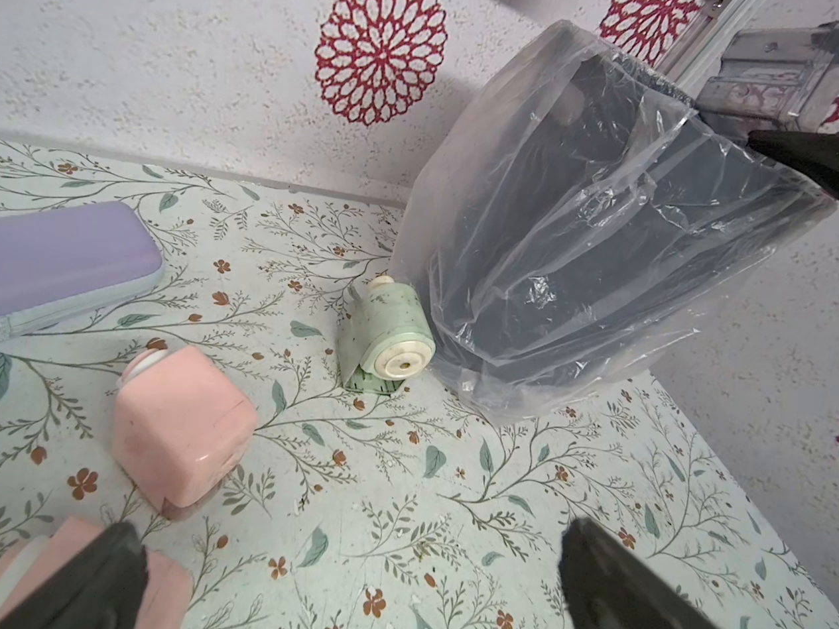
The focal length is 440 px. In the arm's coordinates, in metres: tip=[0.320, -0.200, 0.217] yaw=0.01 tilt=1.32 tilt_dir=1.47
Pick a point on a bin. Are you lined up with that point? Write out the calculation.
Bin: at (584, 207)
Where the gripper would land if lowered vertically: below the image
Gap right in the image ≈ 0.167 m
Gap up in the image ≈ 0.228 m
Image right, in the arm's axes = (cos(yaw), sin(yaw)) = (cos(0.01), sin(0.01)) = (1.000, 0.010)
Image up, in the arm's axes = (-sin(yaw), cos(yaw)) = (-0.010, 1.000)
Move = gap right × image right + gap up × image up = 0.167 × (1.000, 0.010) + 0.228 × (-0.010, 1.000) = (0.165, 0.230) m
Target = tip + move = (0.320, -0.200) + (0.165, 0.230) = (0.485, 0.030) m
Length of the move = √(0.165² + 0.230²) = 0.283 m
Lined up (within 0.02 m)? 0.283 ≥ 0.02, so no
